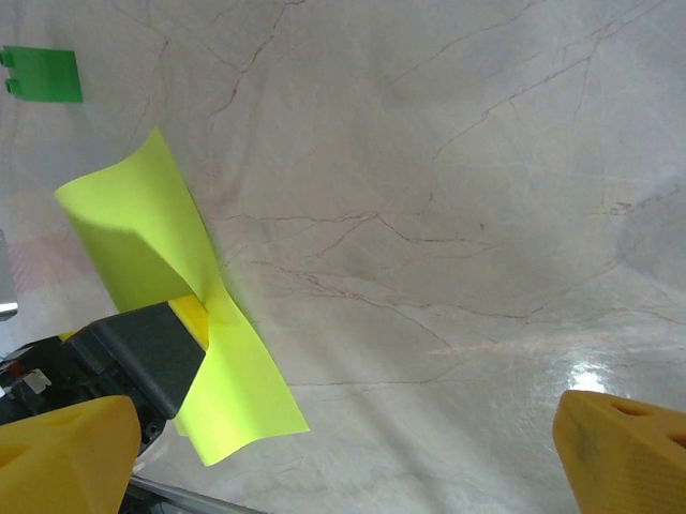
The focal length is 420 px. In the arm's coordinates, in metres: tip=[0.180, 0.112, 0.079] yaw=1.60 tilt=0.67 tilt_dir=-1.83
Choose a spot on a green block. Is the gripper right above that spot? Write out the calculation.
Green block: pixel (44, 75)
Where the gripper would land: (467, 311)
Offset right in the image ≈ -0.271 m
Offset up in the image ≈ 0.101 m
Image right, in the arm's axes = (cos(yaw), sin(yaw)) = (cos(1.60), sin(1.60)) = (-0.029, 1.000)
Image up, in the arm's axes = (-sin(yaw), cos(yaw)) = (-1.000, -0.029)
Move = offset right × image right + offset up × image up = -0.271 × (-0.029, 1.000) + 0.101 × (-1.000, -0.029) = (-0.093, -0.274) m
Goal = tip + move = (0.180, 0.112) + (-0.093, -0.274) = (0.087, -0.162) m
Length of the move = √((-0.093)² + (-0.274)²) = 0.289 m
Lined up (within 0.02 m)? 0.289 ≥ 0.02, so no
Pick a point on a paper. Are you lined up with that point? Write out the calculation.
Paper: pixel (132, 213)
Where the gripper would land: (467, 311)
Offset right in the image ≈ -0.226 m
Offset up in the image ≈ 0.015 m
Image right, in the arm's axes = (cos(yaw), sin(yaw)) = (cos(1.60), sin(1.60)) = (-0.029, 1.000)
Image up, in the arm's axes = (-sin(yaw), cos(yaw)) = (-1.000, -0.029)
Move = offset right × image right + offset up × image up = -0.226 × (-0.029, 1.000) + 0.015 × (-1.000, -0.029) = (-0.008, -0.226) m
Goal = tip + move = (0.180, 0.112) + (-0.008, -0.226) = (0.172, -0.114) m
Length of the move = √((-0.008)² + (-0.226)²) = 0.226 m
Lined up (within 0.02 m)? 0.226 ≥ 0.02, so no
